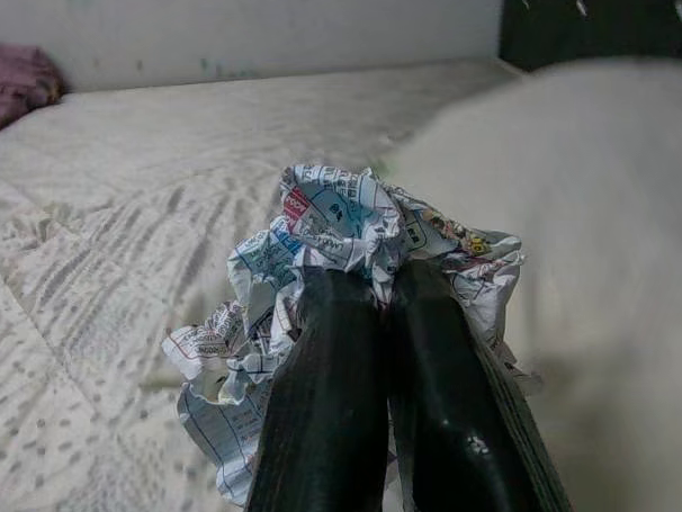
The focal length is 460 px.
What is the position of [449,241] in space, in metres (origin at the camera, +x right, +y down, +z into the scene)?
(0.024, -0.003, 0.101)

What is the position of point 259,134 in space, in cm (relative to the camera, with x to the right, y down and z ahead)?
(-15.1, -22.5, 84.5)

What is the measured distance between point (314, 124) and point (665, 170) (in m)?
0.70

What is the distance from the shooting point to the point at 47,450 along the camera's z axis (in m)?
0.31

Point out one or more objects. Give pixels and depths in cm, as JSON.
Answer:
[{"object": "crumpled paper ball", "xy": [342, 240], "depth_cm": 9.1}]

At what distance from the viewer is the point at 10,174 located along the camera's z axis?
778 mm

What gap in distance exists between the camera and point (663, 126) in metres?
0.28

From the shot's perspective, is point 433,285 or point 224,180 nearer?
point 433,285

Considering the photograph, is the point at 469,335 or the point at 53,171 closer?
the point at 469,335

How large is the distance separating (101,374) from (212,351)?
313 millimetres

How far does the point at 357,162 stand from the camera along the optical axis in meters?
0.70

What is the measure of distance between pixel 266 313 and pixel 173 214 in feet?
1.76

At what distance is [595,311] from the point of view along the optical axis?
19.8 centimetres

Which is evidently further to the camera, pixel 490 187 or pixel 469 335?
pixel 490 187

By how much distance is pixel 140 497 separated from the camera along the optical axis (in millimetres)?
272

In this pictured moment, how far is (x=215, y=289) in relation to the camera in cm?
44.5

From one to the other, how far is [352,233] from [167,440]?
0.27 m

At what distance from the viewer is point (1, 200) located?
2.250 feet
